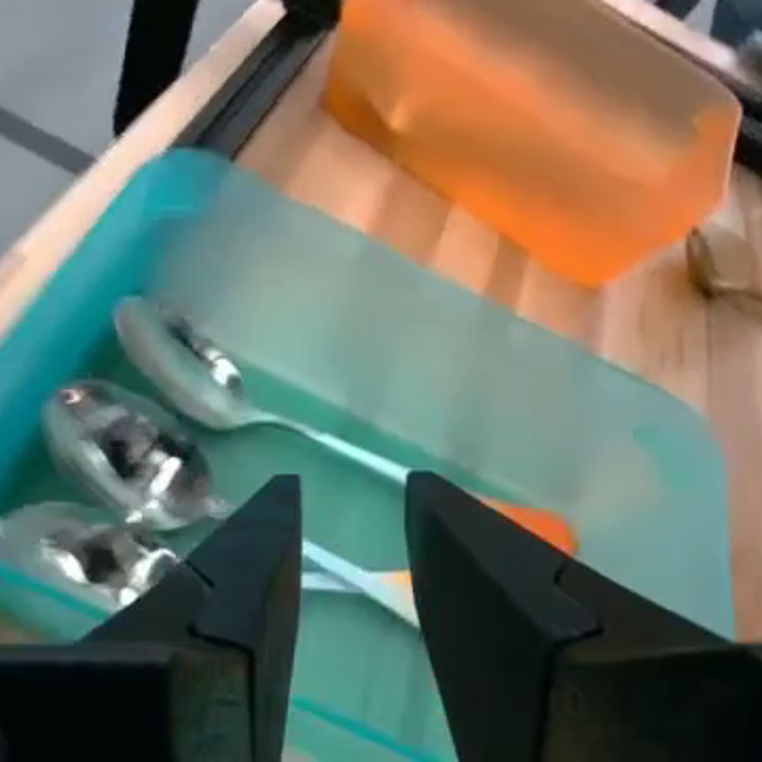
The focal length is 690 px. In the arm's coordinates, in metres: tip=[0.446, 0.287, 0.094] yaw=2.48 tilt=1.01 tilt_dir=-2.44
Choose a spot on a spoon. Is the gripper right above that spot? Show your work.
Spoon: at (178, 358)
Spot straight below the gripper: (226, 659)
Offset right in the image ≈ -0.025 m
Offset up in the image ≈ 0.079 m
Image right, in the arm's axes = (cos(yaw), sin(yaw)) = (cos(2.48), sin(2.48)) = (-0.789, 0.614)
Image up, in the arm's axes = (-sin(yaw), cos(yaw)) = (-0.614, -0.789)
Move = offset right × image right + offset up × image up = -0.025 × (-0.789, 0.614) + 0.079 × (-0.614, -0.789) = (-0.029, -0.078) m
Goal = tip + move = (0.446, 0.287) + (-0.029, -0.078) = (0.417, 0.209) m
Length of the move = √((-0.029)² + (-0.078)²) = 0.083 m
Lined up (within 0.02 m)? 0.083 ≥ 0.02, so no
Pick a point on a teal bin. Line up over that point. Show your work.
Teal bin: at (382, 356)
Spot straight below the gripper: (226, 659)
Offset right in the image ≈ 0.041 m
Offset up in the image ≈ 0.093 m
Image right, in the arm's axes = (cos(yaw), sin(yaw)) = (cos(2.48), sin(2.48)) = (-0.789, 0.614)
Image up, in the arm's axes = (-sin(yaw), cos(yaw)) = (-0.614, -0.789)
Move = offset right × image right + offset up × image up = 0.041 × (-0.789, 0.614) + 0.093 × (-0.614, -0.789) = (-0.089, -0.048) m
Goal = tip + move = (0.446, 0.287) + (-0.089, -0.048) = (0.357, 0.239) m
Length of the move = √((-0.089)² + (-0.048)²) = 0.101 m
Lined up to begin with (within 0.02 m)? 0.101 ≥ 0.02, so no
